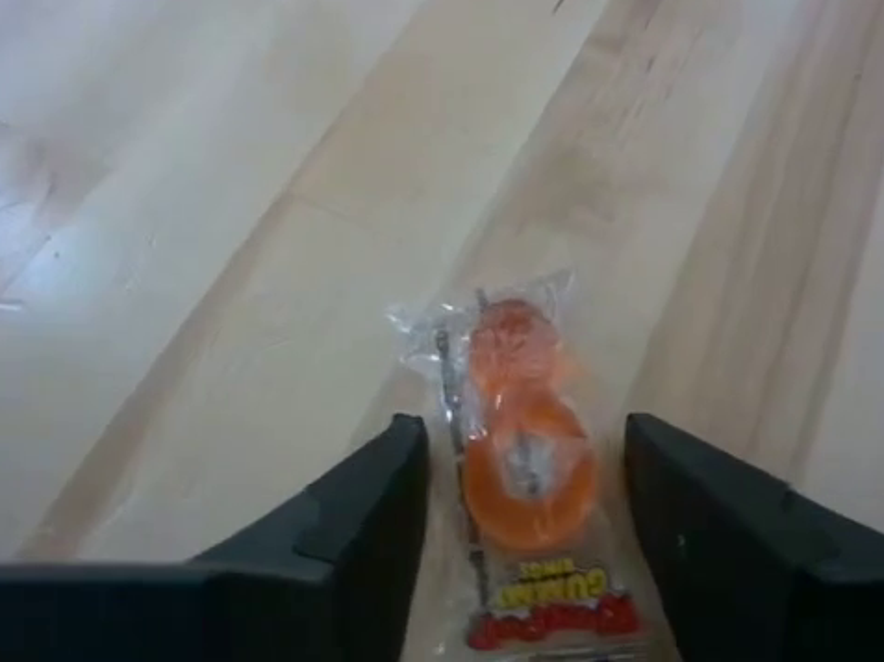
<question>TCP to the orange wrapped sweet at pixel (514, 466), side/vertical/depth components?</question>
<answer>0.3 cm to the left / 0.4 cm down / 0.3 cm back</answer>
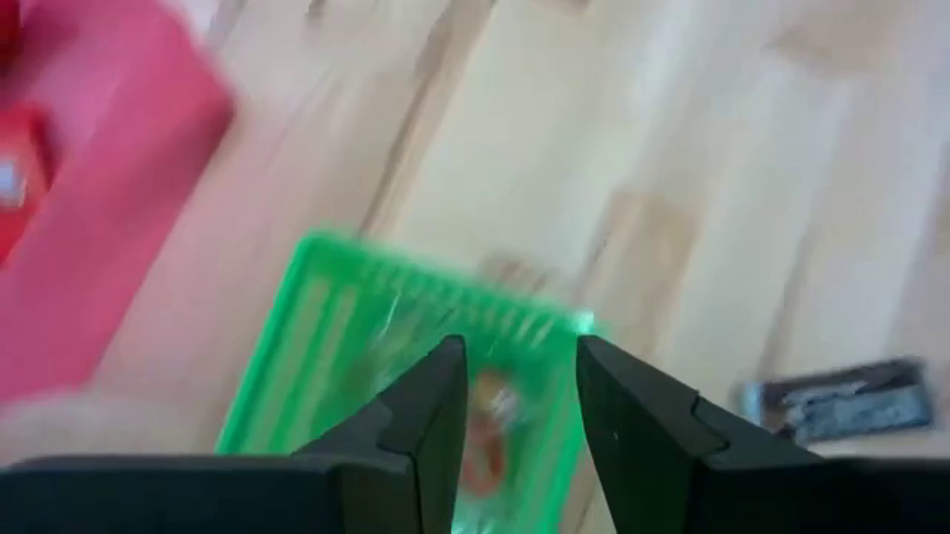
<question>TCP to the small orange-red candy at pixel (483, 432), side/vertical/depth components?
1) 0.9 cm to the left / 6.9 cm down / 6.0 cm forward
2) 0.9 cm to the left / 6.9 cm up / 6.0 cm forward</question>
<answer>1</answer>
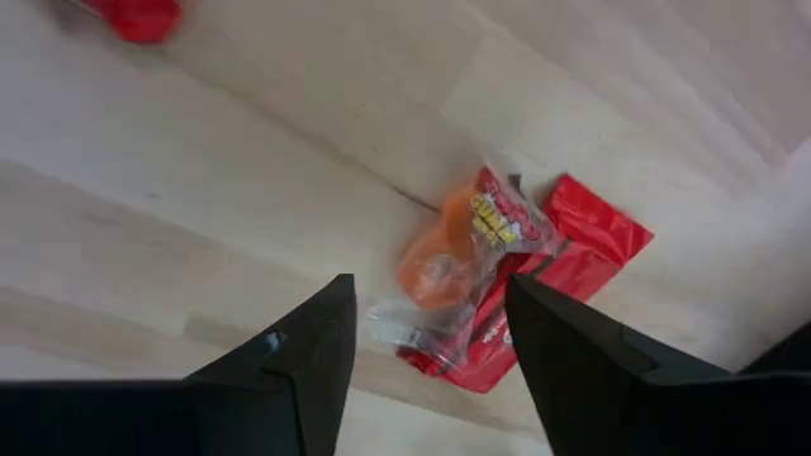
<question>TCP to the red wrapped candy at pixel (593, 237), side/vertical/depth components?
1) 4.7 cm to the right / 0.9 cm up / 1.9 cm forward
2) 4.7 cm to the left / 0.9 cm up / 1.9 cm forward</question>
<answer>1</answer>
